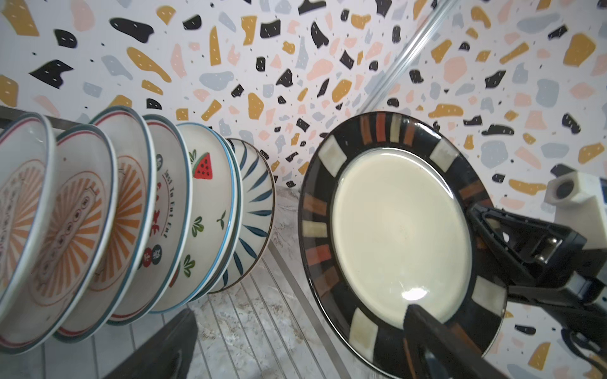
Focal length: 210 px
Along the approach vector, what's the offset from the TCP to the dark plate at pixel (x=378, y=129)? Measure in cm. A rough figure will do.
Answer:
15 cm
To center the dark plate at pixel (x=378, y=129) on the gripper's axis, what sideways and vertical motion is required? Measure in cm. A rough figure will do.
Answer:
Right: 8 cm, up: 5 cm
